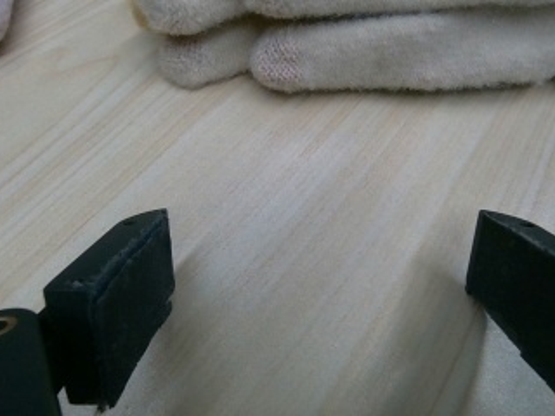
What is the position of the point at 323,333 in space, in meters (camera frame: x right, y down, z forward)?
(0.012, 0.032, 0.097)

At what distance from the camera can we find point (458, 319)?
0.320 ft

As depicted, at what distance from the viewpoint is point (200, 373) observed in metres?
0.093

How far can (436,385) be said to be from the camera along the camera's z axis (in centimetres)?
9.0

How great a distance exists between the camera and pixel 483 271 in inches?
3.29

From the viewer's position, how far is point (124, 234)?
0.246 ft

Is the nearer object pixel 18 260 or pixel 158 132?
pixel 18 260

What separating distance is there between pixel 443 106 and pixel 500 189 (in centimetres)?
3.6

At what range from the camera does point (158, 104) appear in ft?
0.441

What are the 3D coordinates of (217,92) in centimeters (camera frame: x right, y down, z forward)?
(-2.2, -4.2, 13.7)

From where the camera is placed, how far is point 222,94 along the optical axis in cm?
13.6

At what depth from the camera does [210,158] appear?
12.3cm

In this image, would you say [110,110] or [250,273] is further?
[110,110]

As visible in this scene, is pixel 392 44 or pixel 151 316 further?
pixel 392 44

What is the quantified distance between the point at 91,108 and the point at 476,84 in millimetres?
135

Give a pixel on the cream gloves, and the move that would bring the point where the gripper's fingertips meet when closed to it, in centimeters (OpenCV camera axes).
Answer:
(441, 52), offset (4.0, -5.8, 0.6)

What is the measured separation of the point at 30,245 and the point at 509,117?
15.9cm

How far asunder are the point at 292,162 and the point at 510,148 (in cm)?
7.3
